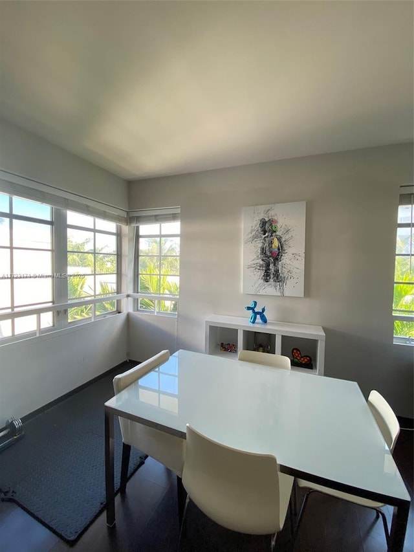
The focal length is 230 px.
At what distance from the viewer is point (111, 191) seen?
2.84 m

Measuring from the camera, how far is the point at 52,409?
86.4 inches

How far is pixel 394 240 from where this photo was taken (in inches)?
81.7

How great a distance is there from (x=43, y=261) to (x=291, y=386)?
2.37 meters

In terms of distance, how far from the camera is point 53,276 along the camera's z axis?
225cm

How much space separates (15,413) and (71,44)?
2646 millimetres

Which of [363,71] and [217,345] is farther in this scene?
[217,345]

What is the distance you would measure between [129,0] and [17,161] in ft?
5.18

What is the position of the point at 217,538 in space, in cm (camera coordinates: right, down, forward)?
(6, 138, 118)

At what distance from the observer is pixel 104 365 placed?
9.28ft

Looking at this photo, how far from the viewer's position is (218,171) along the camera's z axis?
2652mm

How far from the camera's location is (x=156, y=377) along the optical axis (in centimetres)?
144

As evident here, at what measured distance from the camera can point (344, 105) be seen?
154 centimetres

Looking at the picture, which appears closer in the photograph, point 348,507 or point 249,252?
point 348,507

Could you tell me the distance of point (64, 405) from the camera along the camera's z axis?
226 cm

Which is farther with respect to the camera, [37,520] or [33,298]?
[33,298]

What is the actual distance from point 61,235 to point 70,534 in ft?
7.30

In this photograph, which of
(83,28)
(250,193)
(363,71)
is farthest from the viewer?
(250,193)

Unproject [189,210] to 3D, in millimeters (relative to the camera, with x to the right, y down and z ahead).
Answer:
(-221, -810, 2799)

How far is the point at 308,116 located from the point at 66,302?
9.01 ft

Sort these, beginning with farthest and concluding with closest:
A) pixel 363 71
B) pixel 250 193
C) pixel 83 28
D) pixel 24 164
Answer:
pixel 250 193 → pixel 24 164 → pixel 363 71 → pixel 83 28

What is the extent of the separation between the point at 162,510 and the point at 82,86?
261 cm

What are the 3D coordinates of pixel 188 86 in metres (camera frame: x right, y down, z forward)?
(-0.11, -1.17, 1.39)
